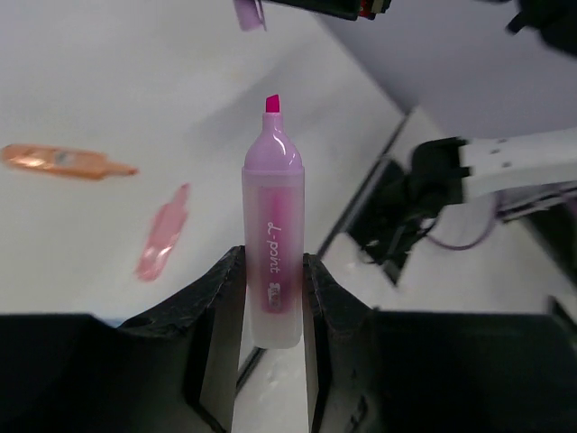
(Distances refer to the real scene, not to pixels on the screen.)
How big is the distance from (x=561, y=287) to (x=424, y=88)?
56.0 cm

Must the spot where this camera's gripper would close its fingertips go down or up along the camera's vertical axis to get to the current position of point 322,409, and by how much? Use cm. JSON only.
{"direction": "down", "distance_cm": 2.2}

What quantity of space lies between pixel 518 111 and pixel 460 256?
0.934ft

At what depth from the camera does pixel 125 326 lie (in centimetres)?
7.4

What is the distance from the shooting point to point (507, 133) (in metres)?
0.67

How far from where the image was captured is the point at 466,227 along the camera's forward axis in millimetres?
685

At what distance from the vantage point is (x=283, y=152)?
0.13 meters

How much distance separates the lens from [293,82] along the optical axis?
57.7 cm

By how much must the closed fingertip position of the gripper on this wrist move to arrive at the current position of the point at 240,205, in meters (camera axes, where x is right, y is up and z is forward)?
(-0.054, 0.035, 0.290)

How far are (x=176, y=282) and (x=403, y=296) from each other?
337 mm

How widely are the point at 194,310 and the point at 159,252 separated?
29.8cm

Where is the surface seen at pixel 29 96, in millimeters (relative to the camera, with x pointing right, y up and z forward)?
(-264, 126, 357)

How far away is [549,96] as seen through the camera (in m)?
0.60

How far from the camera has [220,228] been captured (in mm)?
414

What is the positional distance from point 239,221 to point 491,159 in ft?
1.03

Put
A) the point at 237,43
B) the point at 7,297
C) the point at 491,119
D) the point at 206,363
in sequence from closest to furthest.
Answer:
the point at 206,363 < the point at 7,297 < the point at 237,43 < the point at 491,119

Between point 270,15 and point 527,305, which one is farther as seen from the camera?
point 527,305

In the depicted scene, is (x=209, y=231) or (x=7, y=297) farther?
(x=209, y=231)

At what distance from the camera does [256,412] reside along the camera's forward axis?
35.5 cm

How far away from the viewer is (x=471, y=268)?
646 millimetres

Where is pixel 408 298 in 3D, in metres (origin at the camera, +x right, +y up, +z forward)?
(0.183, -0.119, 0.537)

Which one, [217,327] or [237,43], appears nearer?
[217,327]

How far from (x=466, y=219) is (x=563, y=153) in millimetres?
312

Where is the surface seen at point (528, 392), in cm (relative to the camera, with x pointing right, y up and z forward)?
(2.1, -1.5, 3.0)

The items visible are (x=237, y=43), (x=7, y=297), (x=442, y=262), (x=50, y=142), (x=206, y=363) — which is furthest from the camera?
(x=442, y=262)

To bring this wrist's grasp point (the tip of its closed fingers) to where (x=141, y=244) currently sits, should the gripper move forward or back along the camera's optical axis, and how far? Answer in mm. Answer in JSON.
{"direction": "forward", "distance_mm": 211}

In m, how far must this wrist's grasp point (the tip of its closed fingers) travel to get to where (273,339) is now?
0.03
